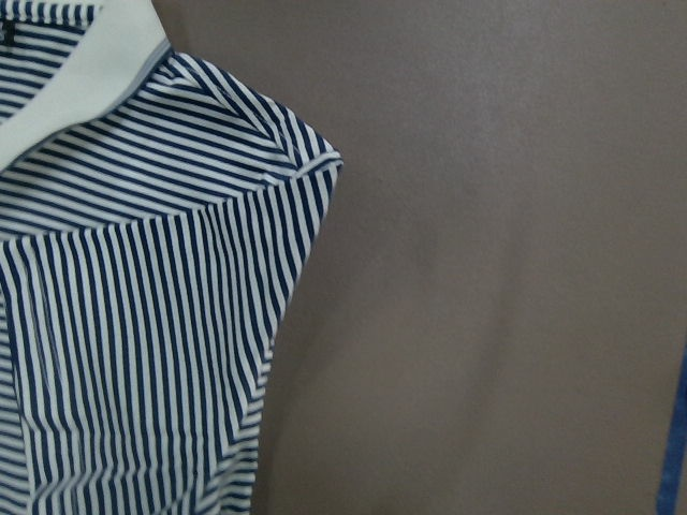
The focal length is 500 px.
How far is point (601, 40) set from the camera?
26.2cm

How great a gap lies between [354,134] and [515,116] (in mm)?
85

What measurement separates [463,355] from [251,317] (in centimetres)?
10.8

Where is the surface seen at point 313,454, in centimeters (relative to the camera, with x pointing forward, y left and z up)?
(25.0, 1.6, -10.0)

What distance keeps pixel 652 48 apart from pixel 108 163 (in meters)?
0.292

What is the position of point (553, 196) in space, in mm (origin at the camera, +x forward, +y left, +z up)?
(257, -108, 31)

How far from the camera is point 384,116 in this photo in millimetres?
259

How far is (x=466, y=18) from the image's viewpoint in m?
0.262

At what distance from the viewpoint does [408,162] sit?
25.8 centimetres

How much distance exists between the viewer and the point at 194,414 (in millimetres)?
243

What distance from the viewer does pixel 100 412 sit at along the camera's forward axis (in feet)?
0.809

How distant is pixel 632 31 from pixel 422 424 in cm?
23.4

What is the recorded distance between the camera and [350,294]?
10.01 inches

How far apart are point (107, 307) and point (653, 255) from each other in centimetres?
28.0

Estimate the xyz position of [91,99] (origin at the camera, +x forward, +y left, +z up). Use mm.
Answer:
(252, 128, 80)

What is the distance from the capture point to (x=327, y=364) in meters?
0.253

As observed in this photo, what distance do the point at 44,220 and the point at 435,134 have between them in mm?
206

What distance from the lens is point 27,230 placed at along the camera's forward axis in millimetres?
254
